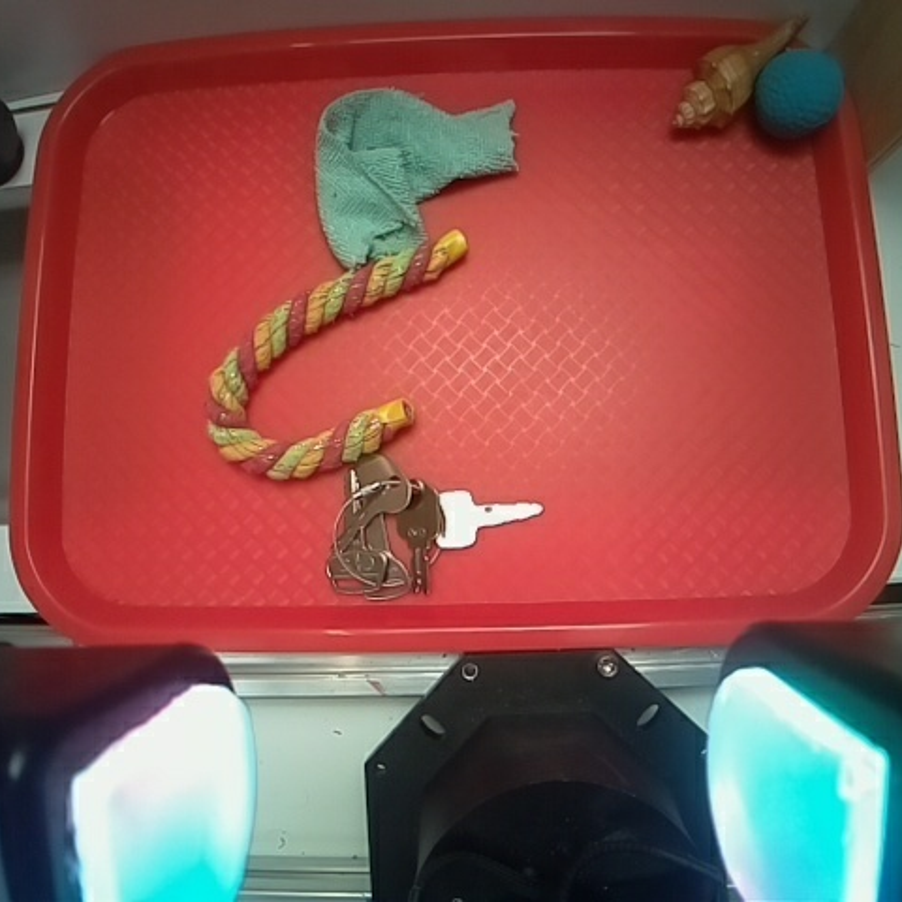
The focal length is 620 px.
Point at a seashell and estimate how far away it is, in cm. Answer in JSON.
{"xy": [728, 79], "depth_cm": 27.1}
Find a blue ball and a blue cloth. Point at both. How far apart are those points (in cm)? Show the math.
Blue ball: pixel (797, 91), depth ≈ 26.5 cm
Blue cloth: pixel (391, 160), depth ≈ 28.3 cm
Difference in the image plane ≈ 18.7 cm
Depth difference = 28.3 - 26.5 = 1.8 cm
Total distance = sqrt(difference in the image plane^2 + depth difference^2) = sqrt(18.7^2 + 1.8^2) = 18.8 cm
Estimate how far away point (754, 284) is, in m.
0.291
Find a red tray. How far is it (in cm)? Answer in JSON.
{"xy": [694, 376], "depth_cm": 28.7}
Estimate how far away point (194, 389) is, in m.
0.296
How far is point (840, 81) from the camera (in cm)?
26.5
